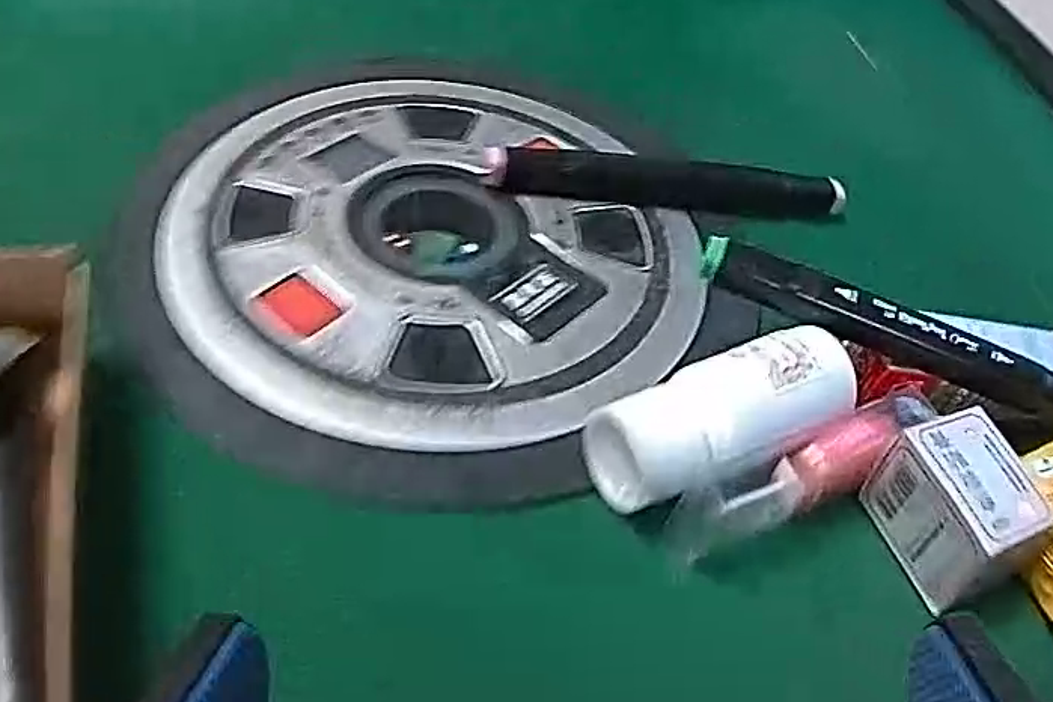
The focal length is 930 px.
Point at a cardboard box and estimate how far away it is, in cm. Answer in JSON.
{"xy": [957, 509], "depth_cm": 23.0}
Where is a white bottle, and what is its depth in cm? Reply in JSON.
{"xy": [764, 393], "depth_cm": 24.6}
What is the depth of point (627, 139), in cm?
37.2
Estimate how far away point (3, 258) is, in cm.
20.9
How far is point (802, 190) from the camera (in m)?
0.354
